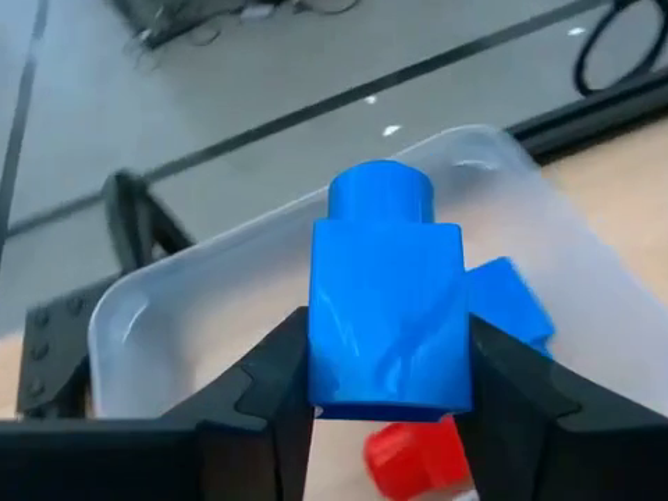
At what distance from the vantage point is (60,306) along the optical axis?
245mm

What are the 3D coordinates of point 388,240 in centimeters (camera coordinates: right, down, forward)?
(1.1, -0.2, 9.1)

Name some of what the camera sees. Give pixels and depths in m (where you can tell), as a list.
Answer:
- red block (411, 455): 0.163 m
- clear tray (185, 291)
- small blue cube block (387, 291): 0.086 m

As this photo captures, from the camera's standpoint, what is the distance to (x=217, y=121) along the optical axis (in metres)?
1.72

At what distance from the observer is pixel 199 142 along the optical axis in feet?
5.53

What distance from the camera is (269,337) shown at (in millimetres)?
87

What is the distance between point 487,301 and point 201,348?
0.466 ft

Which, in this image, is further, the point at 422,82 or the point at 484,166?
the point at 422,82

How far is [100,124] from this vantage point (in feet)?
6.25

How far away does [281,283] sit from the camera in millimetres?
226

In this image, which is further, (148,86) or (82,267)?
(148,86)

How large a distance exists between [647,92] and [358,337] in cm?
24.9

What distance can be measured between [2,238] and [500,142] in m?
1.97

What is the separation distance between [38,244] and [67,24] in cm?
156.5

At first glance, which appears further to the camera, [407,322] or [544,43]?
[544,43]

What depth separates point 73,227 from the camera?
5.270 ft

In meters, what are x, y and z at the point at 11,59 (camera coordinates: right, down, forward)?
(-1.736, -1.030, 2.409)

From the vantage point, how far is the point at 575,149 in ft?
0.81
